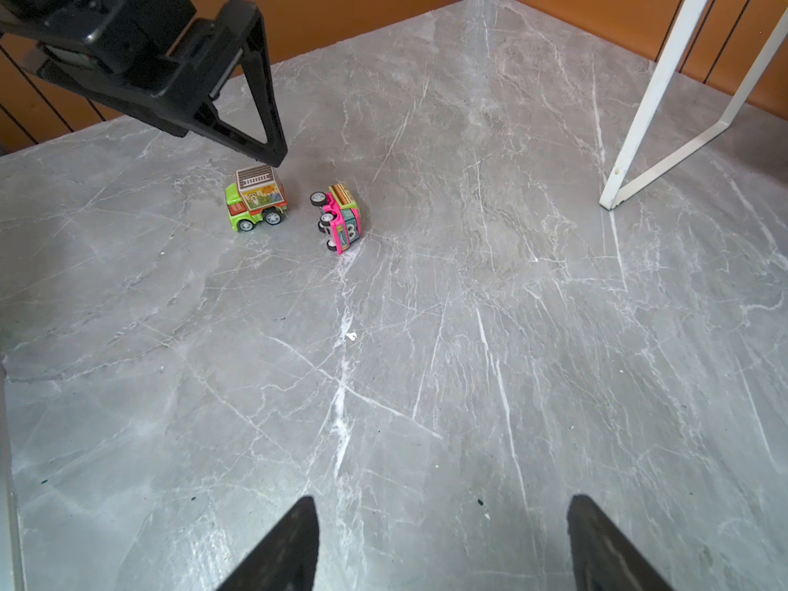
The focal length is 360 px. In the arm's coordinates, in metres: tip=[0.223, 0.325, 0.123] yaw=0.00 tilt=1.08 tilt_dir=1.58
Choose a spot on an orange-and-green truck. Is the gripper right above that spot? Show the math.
Orange-and-green truck: at (255, 200)
Where the gripper would land: (443, 544)
Error right in the image: about -0.150 m
Error up in the image: about 0.222 m
Image right, in the arm's axes = (cos(yaw), sin(yaw)) = (cos(0.00), sin(0.00)) = (1.000, 0.000)
Image up, in the arm's axes = (-sin(yaw), cos(yaw)) = (0.000, 1.000)
Move = error right * image right + error up * image up = -0.150 * (1.000, 0.000) + 0.222 * (0.000, 1.000) = (-0.150, 0.222) m
Goal = tip + move = (0.223, 0.325) + (-0.150, 0.222) = (0.073, 0.547) m
Distance to move = sqrt((-0.150)^2 + 0.222^2) = 0.268 m
Lined up (within 0.02 m)? 0.268 >= 0.02, so no
